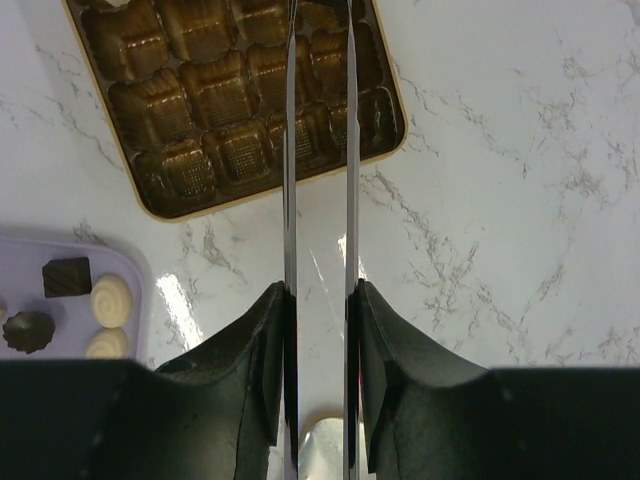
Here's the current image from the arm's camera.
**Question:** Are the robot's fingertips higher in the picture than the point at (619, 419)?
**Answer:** yes

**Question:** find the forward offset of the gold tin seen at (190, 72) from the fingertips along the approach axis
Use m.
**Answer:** 0.162m

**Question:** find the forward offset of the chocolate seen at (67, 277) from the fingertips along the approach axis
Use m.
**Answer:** 0.074m

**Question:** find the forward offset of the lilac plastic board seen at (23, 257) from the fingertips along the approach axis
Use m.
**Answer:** 0.087m

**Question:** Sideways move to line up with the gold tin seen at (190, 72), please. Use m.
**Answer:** left 0.085m

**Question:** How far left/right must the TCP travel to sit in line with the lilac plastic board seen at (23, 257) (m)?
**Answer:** left 0.213m

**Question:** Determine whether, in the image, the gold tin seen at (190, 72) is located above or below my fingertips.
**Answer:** above

